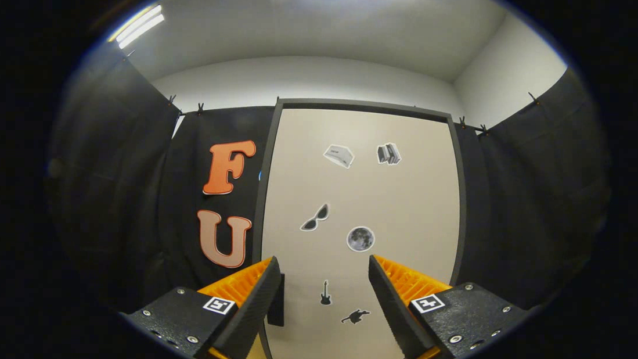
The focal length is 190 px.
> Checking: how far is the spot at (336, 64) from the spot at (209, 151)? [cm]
128.4 cm
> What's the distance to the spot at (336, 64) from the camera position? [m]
1.326 m
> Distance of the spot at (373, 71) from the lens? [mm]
1317 mm
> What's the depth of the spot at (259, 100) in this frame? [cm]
122.7 cm
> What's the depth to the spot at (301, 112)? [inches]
11.3 in
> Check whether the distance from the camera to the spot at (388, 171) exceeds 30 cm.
no
